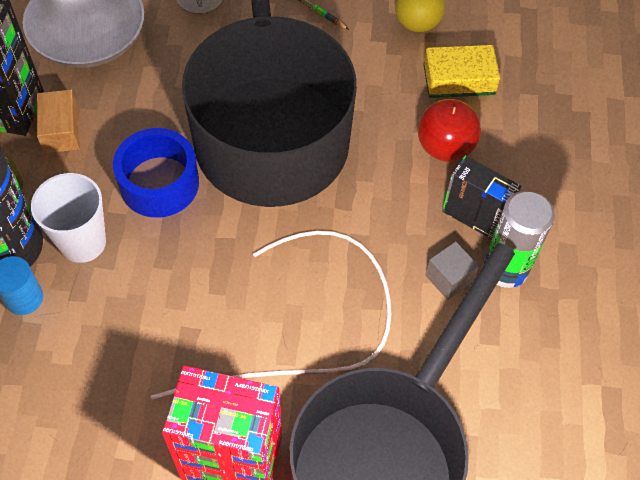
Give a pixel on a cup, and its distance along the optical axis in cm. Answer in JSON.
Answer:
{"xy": [69, 212], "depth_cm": 109.9}

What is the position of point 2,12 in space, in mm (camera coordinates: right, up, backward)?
(-353, 253, -1057)

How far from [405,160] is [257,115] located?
19.6 cm

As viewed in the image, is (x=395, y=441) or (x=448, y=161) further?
(x=448, y=161)

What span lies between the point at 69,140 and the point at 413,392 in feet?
1.713

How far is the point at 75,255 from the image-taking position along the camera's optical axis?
1077mm

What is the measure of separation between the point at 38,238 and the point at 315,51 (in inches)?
15.67

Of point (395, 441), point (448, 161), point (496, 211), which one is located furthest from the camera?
point (448, 161)

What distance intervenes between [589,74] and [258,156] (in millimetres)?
486

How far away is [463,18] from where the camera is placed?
129.2cm

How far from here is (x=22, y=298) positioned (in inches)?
40.72

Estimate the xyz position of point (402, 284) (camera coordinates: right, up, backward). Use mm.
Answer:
(95, -51, -1094)

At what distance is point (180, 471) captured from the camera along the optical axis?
0.949 m

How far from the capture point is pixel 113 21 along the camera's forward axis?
127.1 centimetres

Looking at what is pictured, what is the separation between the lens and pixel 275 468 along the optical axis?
0.987 m

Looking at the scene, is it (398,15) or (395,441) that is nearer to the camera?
(395,441)

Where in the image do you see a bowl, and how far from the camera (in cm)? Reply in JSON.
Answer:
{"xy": [82, 29], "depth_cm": 126.4}

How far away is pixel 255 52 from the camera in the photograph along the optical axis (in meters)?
1.182

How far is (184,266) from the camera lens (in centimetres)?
110.0
